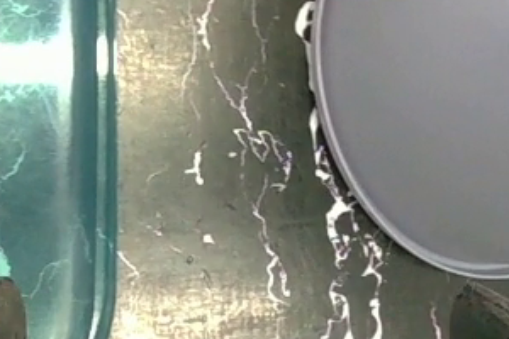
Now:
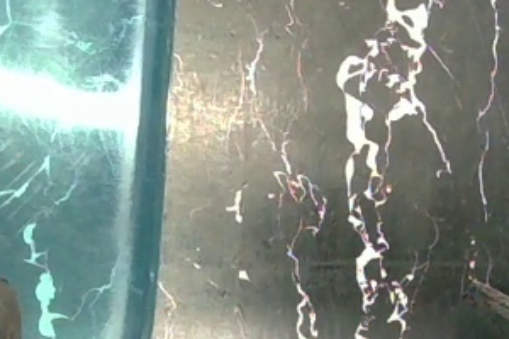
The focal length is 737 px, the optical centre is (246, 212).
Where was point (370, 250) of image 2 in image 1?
[340, 204]
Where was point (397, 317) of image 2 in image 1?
[372, 271]
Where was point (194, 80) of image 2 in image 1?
[142, 38]
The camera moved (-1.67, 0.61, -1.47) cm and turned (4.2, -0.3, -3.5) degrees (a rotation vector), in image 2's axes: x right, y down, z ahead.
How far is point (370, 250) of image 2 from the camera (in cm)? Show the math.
Same point in image 1: (340, 204)
Lens distortion: small
With the camera's turn undone = (340, 204) rotated by (-4.2, 0.3, 3.5) degrees = (343, 264)
Disparity in x = 343 − 370 = -27 px
Pixels from centre = 343 − 246 = 97 px
Depth = (focal length × move right − pixels from centre × move ahead) / disparity = (737 × (-1.67) − 97 × (-1.47)) / (-27) = (-1230.79 − (-142.59)) / (-27) = -1088.2 / (-27) = 40.3 cm
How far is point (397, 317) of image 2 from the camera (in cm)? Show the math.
Same point in image 1: (372, 271)
Lens distortion: small
With the camera's turn undone = (372, 271) rotated by (-4.2, 0.3, 3.5) degrees = (372, 334)
Disparity in x = 372 − 397 = -25 px
Pixels from centre = 372 − 246 = 126 px
Depth = (focal length × move right − pixels from centre × move ahead) / disparity = (737 × (-1.67) − 126 × (-1.47)) / (-25) = (-1230.79 − (-185.22)) / (-25) = -1045.57 / (-25) = 41.8 cm
